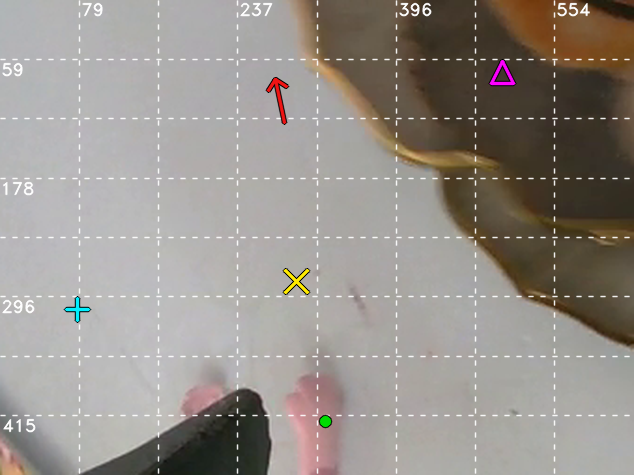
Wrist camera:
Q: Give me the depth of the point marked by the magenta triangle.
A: 284 millimetres
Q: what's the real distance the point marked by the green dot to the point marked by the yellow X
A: 64 millimetres
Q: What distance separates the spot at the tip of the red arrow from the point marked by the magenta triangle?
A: 133 millimetres
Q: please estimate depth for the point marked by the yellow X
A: 368 millimetres
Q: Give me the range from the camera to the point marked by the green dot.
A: 351 millimetres
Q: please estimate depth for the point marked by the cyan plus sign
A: 443 millimetres
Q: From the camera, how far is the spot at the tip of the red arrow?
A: 387 millimetres
